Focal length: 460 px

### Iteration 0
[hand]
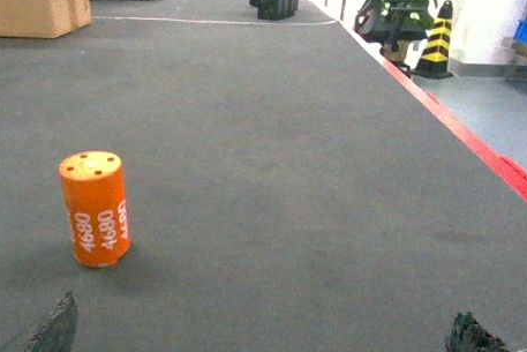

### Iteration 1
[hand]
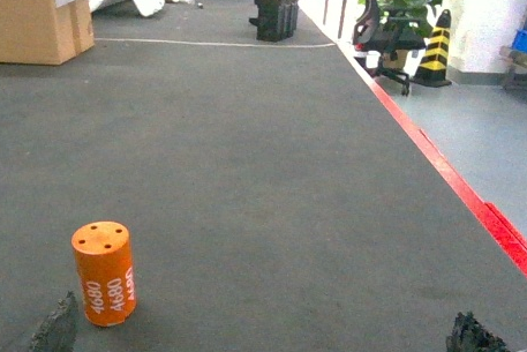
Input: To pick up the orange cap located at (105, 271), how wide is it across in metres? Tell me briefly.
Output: About 0.043 meters, judging by the image.
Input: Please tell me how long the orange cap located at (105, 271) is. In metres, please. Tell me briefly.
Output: Roughly 0.089 meters at its longest.
